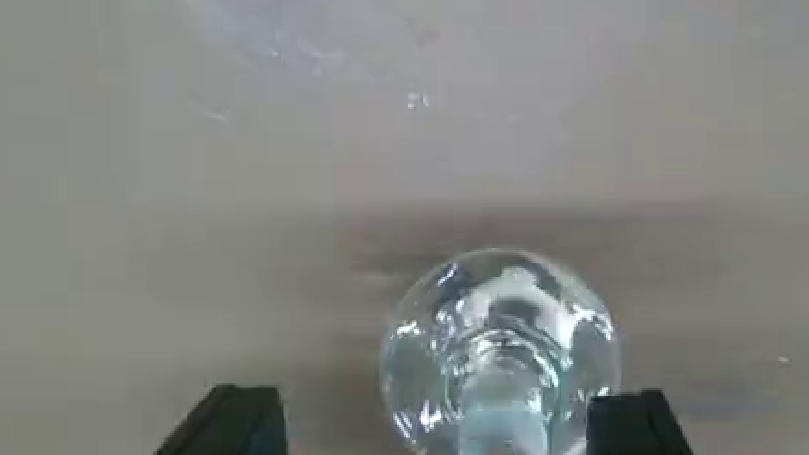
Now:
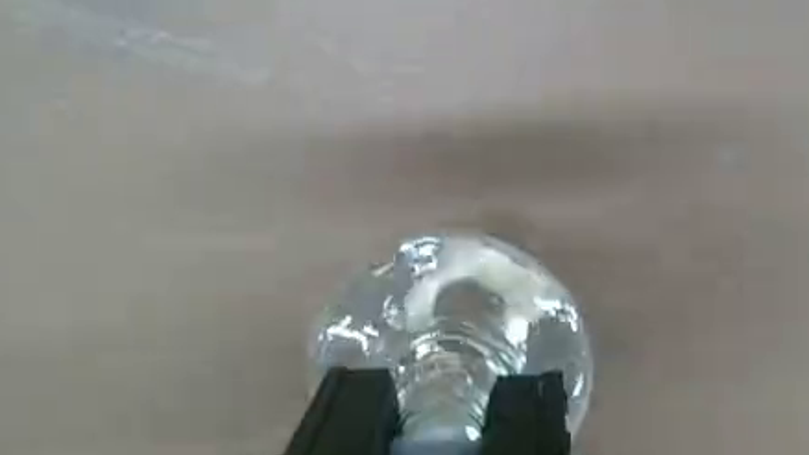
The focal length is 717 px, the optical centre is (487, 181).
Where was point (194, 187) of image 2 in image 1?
[355, 212]
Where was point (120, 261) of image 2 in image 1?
[269, 284]
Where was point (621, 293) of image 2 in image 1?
[776, 352]
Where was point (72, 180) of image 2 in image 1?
[232, 196]
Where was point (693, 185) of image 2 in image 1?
out of view
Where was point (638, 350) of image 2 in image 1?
[789, 414]
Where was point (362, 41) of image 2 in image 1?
[540, 78]
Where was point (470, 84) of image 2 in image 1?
[641, 127]
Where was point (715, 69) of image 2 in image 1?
out of view
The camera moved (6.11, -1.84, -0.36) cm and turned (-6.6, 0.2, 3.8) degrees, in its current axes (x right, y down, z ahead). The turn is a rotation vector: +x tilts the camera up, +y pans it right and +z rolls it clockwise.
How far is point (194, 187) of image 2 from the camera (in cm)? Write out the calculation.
Match in image 1: (355, 212)
Lens distortion: small
Corrected for the turn = (355, 212) rotated by (6.6, -0.2, -3.8) degrees = (352, 138)
Disparity in x = 352 − 194 = 158 px
Pixels from centre = 352 − 487 = -135 px
Depth = (focal length × move right − pixels from centre × move ahead) / disparity = (717 × 6.11 − (-135) × (-0.36)) / 158 = (4380.87 − 48.6) / 158 = 4332.27 / 158 = 27.4 cm
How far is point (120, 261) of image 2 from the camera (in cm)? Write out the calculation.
Match in image 1: (269, 284)
Lens distortion: small
Corrected for the turn = (269, 284) rotated by (6.6, -0.2, -3.8) degrees = (273, 215)
Disparity in x = 273 − 120 = 153 px
Pixels from centre = 273 − 487 = -214 px
Depth = (focal length × move right − pixels from centre × move ahead) / disparity = (717 × 6.11 − (-214) × (-0.36)) / 153 = (4380.87 − 77.04) / 153 = 4303.83 / 153 = 28.1 cm
